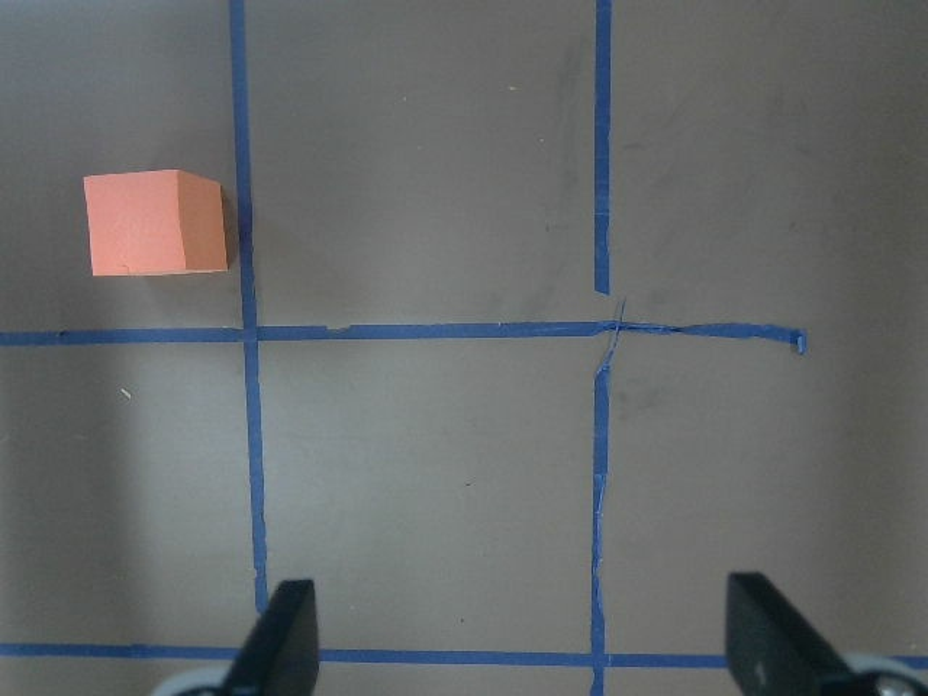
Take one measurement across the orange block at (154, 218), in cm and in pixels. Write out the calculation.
True size ~ 6.2 cm
Edges: (151, 171), (159, 273)
Apparent size = sqrt((159 - 151)**2 + (273 - 171)**2) = 102 px
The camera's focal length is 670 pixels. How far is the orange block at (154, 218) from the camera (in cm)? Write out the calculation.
Depth = focal length * true size / apparent size = 670 * 6.2 / 102 = 40.7 cm
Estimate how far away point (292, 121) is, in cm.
45.8
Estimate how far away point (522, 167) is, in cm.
45.1
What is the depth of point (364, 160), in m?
0.457
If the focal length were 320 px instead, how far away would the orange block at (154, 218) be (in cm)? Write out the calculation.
Depth = focal length * true size / apparent size = 320 * 6.2 / 102 = 19.5 cm
